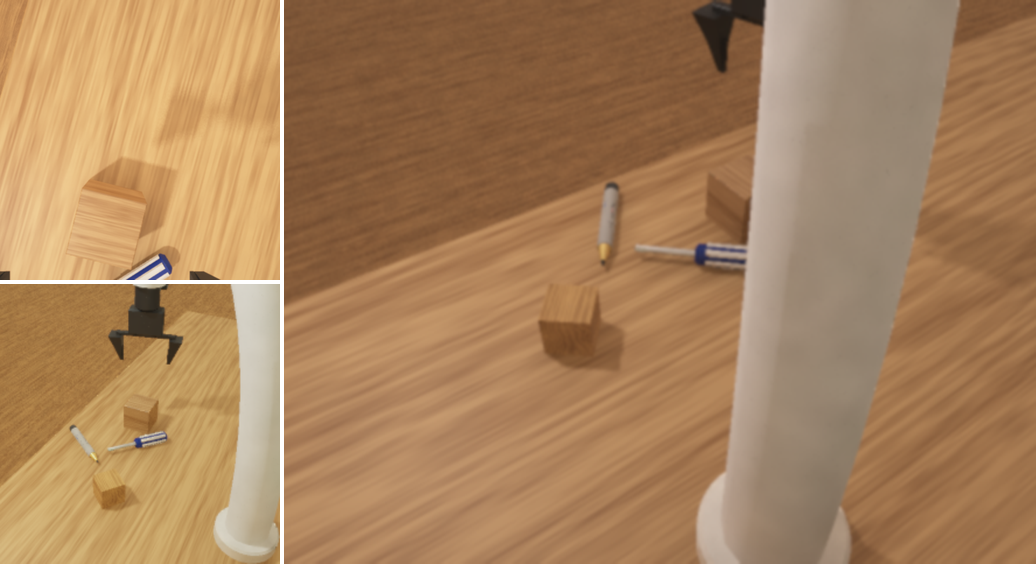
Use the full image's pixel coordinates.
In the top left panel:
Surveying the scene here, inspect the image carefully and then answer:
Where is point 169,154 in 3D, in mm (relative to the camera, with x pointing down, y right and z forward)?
(14, 28, 253)

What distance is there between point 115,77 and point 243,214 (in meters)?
0.182

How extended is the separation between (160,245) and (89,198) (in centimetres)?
9.9

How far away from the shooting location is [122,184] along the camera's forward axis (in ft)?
0.819

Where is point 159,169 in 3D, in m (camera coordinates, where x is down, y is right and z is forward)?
(0.028, 0.018, 0.253)

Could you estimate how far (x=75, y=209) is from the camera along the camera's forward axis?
0.246 m

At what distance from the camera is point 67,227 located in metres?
0.245

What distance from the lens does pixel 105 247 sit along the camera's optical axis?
0.197 meters

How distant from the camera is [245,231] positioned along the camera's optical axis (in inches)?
10.17

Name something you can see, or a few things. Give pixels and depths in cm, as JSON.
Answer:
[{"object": "cube", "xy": [107, 224], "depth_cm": 19.7}]

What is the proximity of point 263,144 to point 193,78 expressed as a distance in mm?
94

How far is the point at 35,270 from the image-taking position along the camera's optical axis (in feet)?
0.797

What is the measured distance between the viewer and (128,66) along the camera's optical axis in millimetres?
251

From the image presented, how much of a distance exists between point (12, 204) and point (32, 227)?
0.095 ft

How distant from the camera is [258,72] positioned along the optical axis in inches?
10.26
